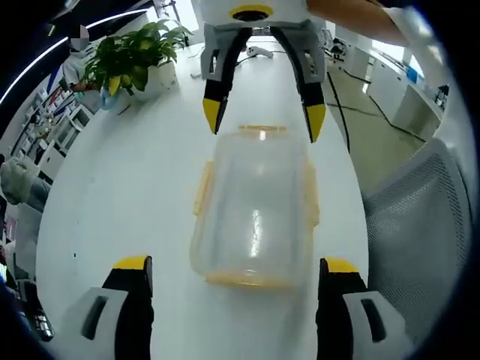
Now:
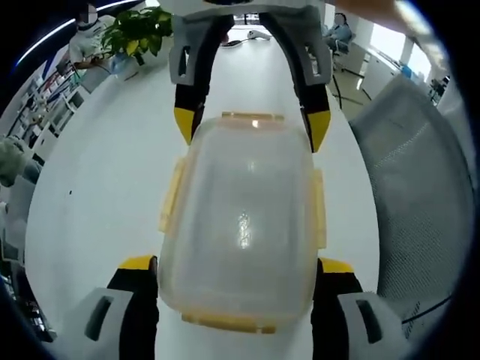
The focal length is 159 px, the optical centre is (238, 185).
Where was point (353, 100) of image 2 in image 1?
[358, 109]
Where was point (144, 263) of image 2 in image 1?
on the gripper
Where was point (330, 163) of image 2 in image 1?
hidden
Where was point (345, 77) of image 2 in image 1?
[351, 84]
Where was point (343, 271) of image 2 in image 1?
on the gripper
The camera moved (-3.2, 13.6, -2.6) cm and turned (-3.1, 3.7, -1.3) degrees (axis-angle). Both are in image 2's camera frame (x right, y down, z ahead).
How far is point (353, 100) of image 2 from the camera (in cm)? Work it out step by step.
Match in image 1: (358, 109)
Lens distortion: too large to triangulate
Depth ≈ 150.5 cm
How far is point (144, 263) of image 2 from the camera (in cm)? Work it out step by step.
Match in image 1: it moves with the camera, so can't triangulate
Depth ≈ 8.2 cm
